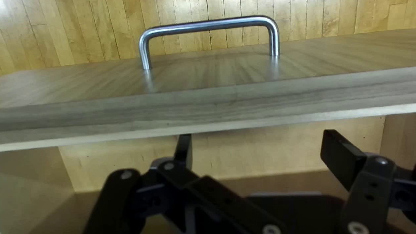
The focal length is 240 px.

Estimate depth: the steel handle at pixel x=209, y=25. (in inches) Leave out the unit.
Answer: 7.0
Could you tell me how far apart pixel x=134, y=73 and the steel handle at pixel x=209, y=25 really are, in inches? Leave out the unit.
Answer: 2.6
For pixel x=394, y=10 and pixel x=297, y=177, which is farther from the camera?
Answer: pixel x=394, y=10
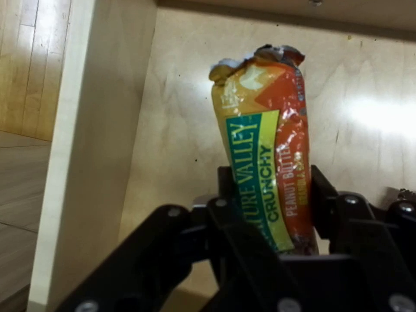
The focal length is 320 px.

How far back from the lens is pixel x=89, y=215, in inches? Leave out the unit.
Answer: 8.7
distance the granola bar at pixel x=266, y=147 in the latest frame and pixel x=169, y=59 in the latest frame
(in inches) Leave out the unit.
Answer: 6.0
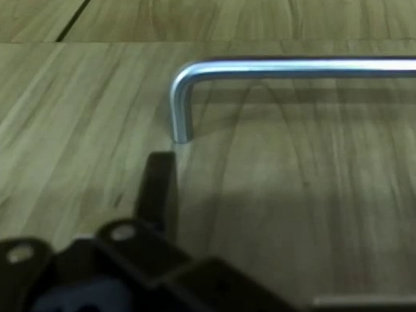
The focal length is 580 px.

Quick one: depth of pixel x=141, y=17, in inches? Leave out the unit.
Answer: 22.5
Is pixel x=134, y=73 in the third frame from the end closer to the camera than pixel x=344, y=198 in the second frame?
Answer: No
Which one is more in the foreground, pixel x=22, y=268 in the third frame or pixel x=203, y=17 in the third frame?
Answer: pixel x=22, y=268 in the third frame
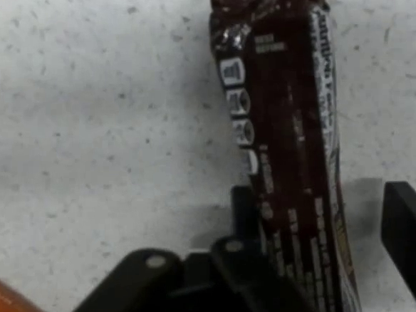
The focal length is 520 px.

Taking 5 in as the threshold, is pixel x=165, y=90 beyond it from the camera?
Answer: Yes
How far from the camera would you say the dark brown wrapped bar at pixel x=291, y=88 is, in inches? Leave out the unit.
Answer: 5.5
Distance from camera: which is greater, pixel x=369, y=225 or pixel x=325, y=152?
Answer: pixel x=369, y=225
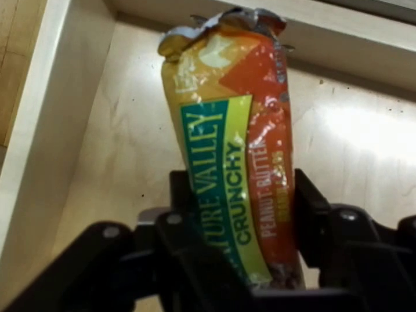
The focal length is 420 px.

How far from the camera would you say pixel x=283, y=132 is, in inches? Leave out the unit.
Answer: 5.9
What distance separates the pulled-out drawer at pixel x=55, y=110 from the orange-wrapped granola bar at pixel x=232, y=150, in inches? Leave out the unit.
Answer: 5.4
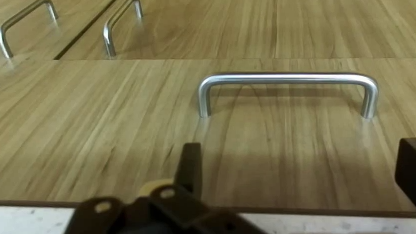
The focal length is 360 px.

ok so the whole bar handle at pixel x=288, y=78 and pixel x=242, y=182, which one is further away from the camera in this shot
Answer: whole bar handle at pixel x=288, y=78
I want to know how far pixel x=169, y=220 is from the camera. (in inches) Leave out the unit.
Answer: 4.0
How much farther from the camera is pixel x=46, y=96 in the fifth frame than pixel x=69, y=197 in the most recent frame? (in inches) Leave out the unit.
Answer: 1.4
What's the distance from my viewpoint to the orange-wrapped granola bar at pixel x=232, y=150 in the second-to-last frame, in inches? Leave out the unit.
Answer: 5.8
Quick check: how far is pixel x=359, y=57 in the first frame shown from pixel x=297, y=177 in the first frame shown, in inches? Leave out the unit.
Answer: 6.2
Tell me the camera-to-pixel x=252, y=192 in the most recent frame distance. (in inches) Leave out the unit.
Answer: 7.1
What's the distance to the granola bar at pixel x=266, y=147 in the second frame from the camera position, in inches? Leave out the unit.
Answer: 5.7
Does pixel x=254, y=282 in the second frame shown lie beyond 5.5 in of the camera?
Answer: No
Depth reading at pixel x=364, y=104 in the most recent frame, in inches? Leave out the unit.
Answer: 8.5
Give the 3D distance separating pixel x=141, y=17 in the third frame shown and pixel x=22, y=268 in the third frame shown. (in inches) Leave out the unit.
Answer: 19.5
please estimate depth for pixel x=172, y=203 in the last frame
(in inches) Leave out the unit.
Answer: 4.2
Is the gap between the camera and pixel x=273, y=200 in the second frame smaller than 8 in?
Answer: Yes
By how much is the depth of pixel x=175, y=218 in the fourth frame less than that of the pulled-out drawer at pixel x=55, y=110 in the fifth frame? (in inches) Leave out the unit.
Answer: 2.3
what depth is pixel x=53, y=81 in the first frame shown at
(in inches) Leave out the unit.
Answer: 7.3
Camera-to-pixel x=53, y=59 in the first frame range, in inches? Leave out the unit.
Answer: 36.1
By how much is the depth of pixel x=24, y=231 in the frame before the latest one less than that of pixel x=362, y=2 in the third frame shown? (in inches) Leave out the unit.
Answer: 12.5
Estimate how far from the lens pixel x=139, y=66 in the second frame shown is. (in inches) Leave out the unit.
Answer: 9.8
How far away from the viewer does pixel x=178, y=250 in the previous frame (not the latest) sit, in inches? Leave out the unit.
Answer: 4.1
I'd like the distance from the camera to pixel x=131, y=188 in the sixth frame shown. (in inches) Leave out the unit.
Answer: 7.5
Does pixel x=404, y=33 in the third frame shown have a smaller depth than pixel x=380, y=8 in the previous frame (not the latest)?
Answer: No
